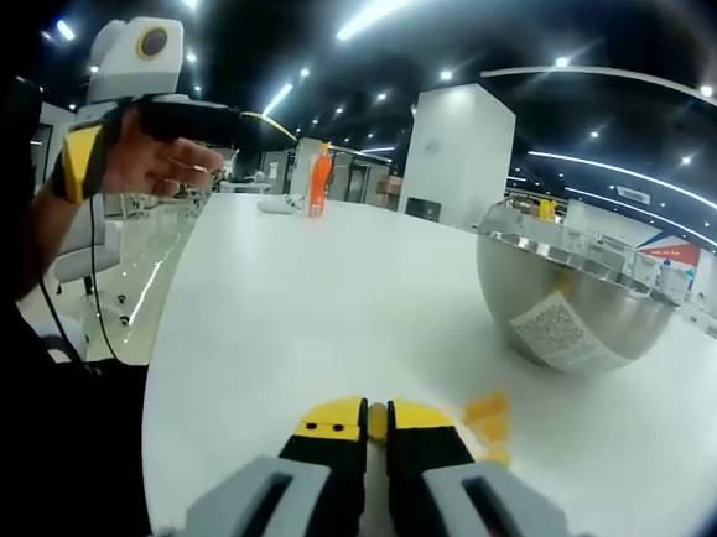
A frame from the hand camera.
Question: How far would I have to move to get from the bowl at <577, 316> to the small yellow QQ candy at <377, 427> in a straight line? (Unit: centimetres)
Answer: It's about 12.1 centimetres.

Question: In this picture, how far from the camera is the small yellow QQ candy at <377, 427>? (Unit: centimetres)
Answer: It's 10.3 centimetres away.

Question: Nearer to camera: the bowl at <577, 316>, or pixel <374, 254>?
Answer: The bowl at <577, 316>.

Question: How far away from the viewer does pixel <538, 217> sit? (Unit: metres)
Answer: Maybe 2.073 metres.

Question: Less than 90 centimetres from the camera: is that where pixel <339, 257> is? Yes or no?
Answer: Yes.

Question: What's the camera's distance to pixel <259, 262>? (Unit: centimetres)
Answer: Approximately 32.9 centimetres.

